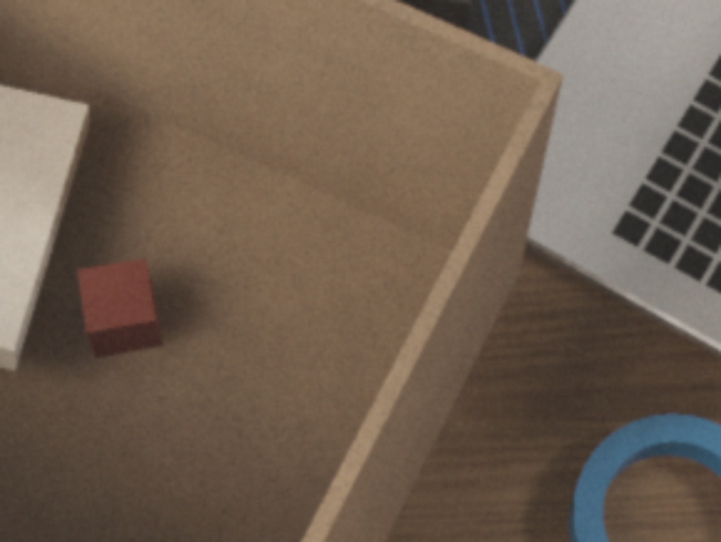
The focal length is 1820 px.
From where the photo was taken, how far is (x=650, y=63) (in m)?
1.00

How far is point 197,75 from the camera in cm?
92.8

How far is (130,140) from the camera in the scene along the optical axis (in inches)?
39.19

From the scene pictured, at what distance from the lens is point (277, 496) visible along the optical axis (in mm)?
920

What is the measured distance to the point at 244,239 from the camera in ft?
3.19

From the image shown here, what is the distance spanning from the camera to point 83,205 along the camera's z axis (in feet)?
3.22

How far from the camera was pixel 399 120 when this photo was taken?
34.00 inches
